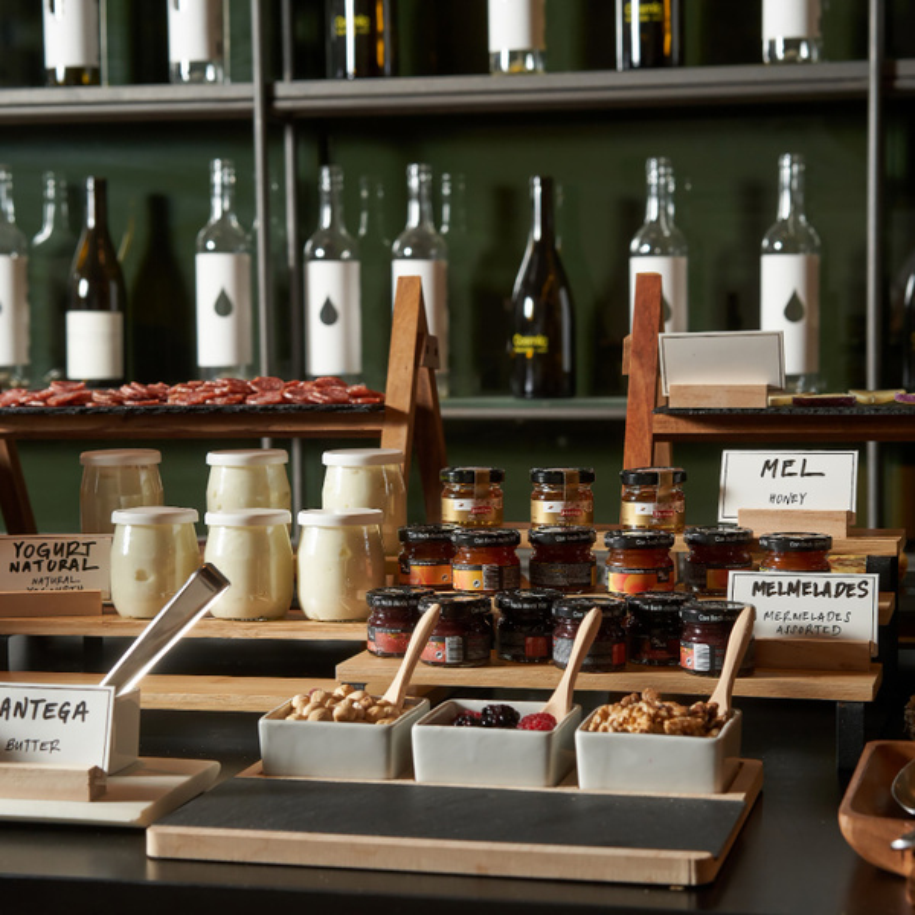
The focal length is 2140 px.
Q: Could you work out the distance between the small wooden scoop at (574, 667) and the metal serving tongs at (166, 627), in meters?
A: Around 0.282 meters.
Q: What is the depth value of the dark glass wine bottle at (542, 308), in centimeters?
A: Close to 264.5 centimeters.
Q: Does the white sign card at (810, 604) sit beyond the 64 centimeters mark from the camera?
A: yes
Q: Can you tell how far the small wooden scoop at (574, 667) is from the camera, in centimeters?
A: The camera is 148.6 centimeters from the small wooden scoop at (574, 667).
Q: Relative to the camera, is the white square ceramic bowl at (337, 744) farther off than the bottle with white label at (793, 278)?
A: no
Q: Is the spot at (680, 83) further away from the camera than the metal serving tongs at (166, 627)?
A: yes
